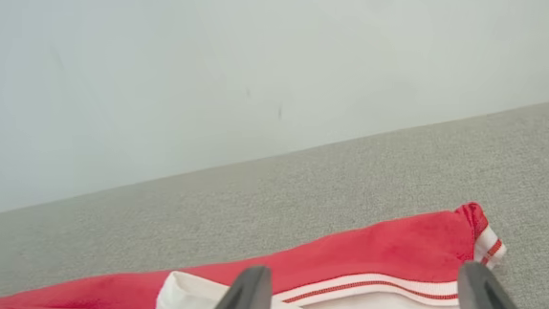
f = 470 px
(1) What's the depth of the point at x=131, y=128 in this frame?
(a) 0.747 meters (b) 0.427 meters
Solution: a
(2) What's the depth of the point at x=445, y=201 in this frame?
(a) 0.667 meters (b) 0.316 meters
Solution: b
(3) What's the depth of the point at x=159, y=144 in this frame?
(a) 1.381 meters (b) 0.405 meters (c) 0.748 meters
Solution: c
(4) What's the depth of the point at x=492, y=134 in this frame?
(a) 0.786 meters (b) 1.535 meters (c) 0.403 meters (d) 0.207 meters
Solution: c
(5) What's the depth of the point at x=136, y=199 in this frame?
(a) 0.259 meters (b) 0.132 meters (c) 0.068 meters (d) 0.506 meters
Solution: d
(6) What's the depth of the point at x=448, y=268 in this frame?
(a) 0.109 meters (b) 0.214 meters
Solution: b
